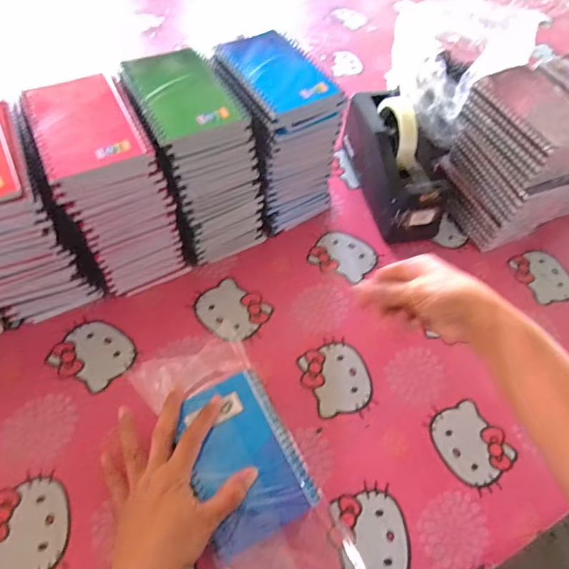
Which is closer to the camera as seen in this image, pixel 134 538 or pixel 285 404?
pixel 134 538

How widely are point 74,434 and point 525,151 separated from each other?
21.75 inches

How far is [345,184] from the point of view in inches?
24.66

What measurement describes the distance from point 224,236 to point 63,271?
179mm

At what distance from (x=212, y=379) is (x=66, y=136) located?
255 millimetres

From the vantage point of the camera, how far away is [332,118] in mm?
467

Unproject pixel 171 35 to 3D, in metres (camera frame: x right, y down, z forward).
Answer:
(-0.215, -0.473, 0.816)

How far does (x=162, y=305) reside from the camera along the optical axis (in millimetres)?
504

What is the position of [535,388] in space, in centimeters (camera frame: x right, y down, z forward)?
(18.5, 7.7, 31.7)

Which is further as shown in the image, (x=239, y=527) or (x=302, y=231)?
(x=302, y=231)

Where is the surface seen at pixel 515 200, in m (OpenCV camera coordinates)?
(0.268, -0.097, 0.498)

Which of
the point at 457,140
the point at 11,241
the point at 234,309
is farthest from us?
the point at 457,140

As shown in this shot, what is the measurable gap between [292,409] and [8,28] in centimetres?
91.4

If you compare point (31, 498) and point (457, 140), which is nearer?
point (31, 498)

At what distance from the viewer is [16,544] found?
1.223 feet

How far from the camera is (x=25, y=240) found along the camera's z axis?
38.8 centimetres

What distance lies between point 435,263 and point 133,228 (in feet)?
0.974

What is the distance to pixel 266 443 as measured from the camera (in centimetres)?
38.1

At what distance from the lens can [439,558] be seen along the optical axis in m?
0.392

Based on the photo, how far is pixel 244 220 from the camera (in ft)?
1.686

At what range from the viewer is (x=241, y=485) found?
346mm

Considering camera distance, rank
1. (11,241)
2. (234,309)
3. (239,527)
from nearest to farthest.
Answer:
(239,527) < (11,241) < (234,309)

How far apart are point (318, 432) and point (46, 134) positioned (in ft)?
1.249
